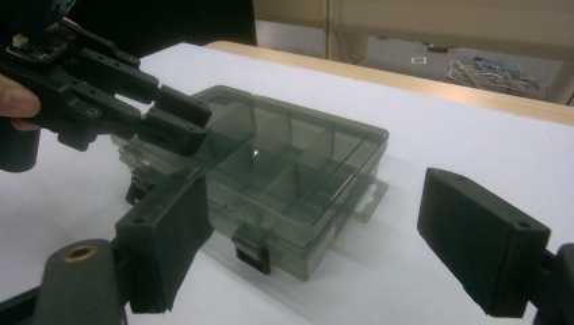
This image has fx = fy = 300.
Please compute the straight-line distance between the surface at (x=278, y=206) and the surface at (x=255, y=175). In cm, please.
About 5 cm
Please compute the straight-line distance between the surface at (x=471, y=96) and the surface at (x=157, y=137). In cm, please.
About 42 cm
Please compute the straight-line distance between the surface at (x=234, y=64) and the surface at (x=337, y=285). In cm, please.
About 41 cm
